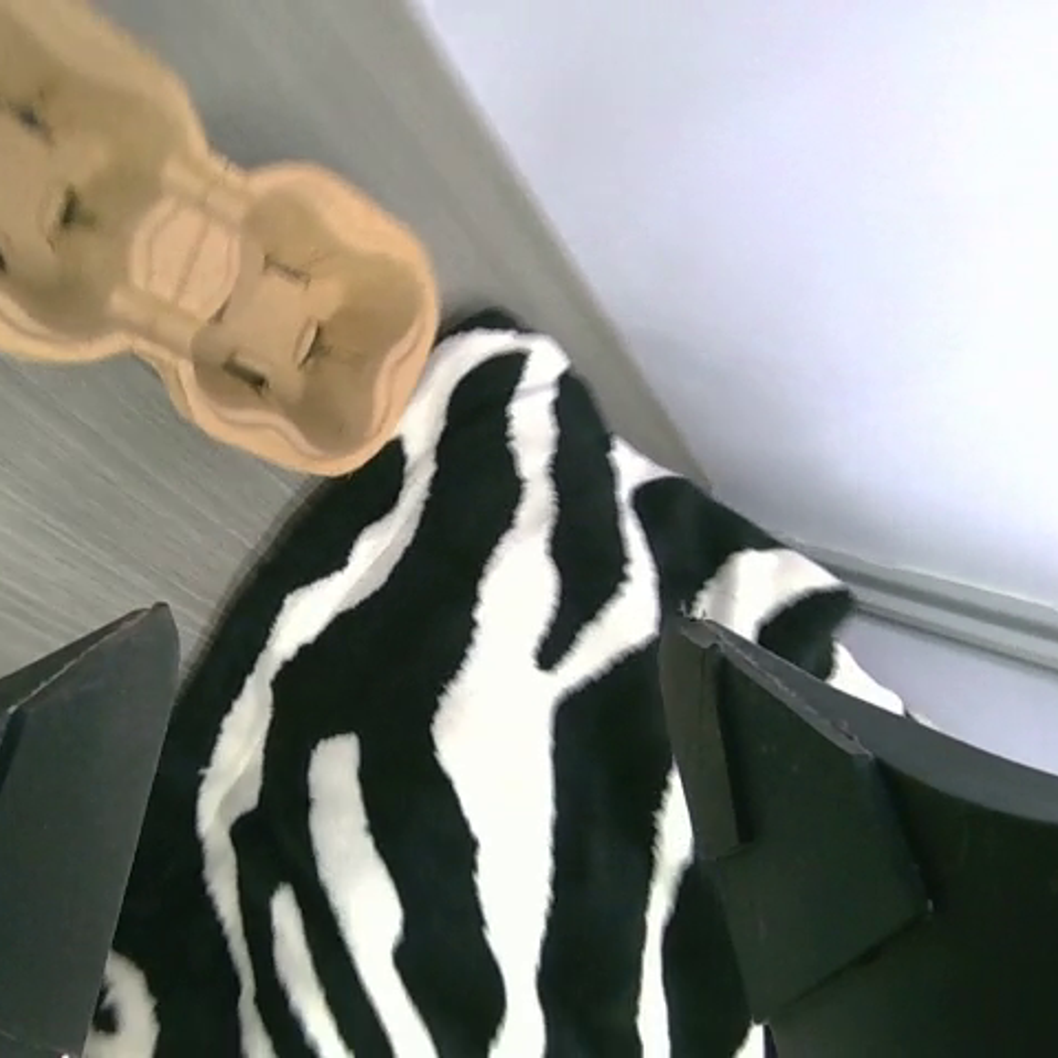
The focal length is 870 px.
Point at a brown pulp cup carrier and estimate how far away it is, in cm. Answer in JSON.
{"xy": [9, 177], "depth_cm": 28.5}
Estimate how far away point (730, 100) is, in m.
0.33
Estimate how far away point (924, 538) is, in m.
0.50
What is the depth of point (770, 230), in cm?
36.9
